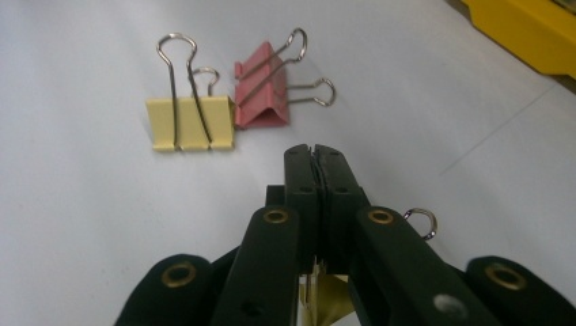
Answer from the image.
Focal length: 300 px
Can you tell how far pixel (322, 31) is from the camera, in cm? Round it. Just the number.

19

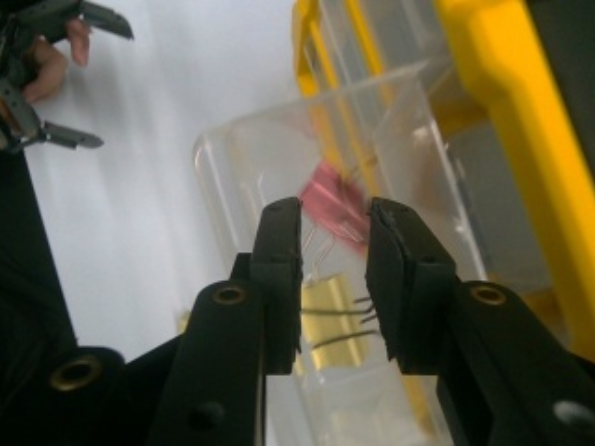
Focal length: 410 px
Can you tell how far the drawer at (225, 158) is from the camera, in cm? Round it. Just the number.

13

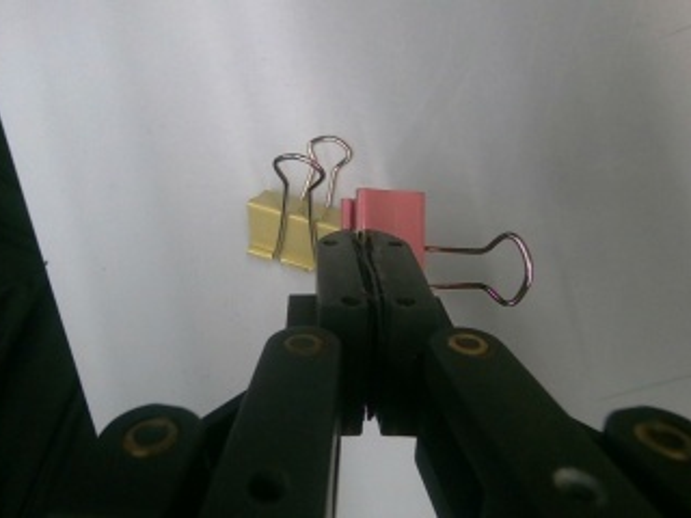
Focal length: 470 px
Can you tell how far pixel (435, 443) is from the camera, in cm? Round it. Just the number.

7

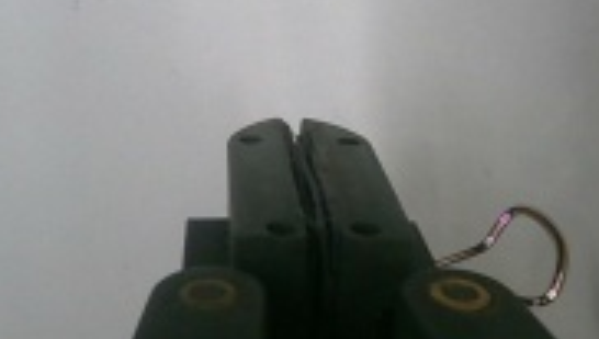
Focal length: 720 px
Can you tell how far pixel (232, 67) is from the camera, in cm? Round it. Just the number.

16

